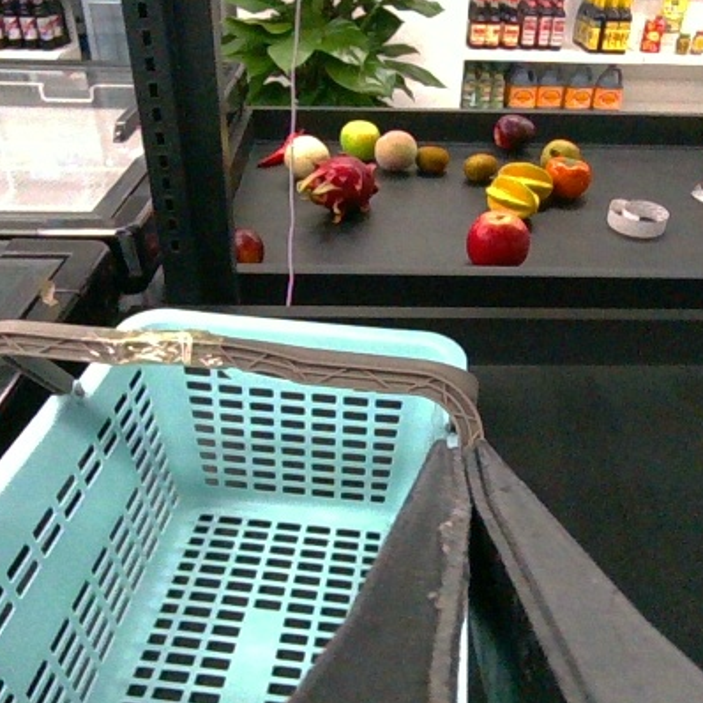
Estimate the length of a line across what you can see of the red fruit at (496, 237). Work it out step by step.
Physical span ≈ 9.0 cm
Edge pixels: (469, 236), (528, 240)
Apparent span = √((528 − 469)² + (240 − 236)²) = 59 px
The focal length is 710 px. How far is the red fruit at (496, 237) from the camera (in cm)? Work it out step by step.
Depth = focal length × physical span / apparent span = 710 × 9.0 / 59 = 108.3 cm
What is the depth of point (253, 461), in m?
0.64
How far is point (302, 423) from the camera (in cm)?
61.6
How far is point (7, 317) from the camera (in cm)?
64.2
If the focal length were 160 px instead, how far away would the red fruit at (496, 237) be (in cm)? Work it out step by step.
Depth = focal length × physical span / apparent span = 160 × 9.0 / 59 = 24.4 cm
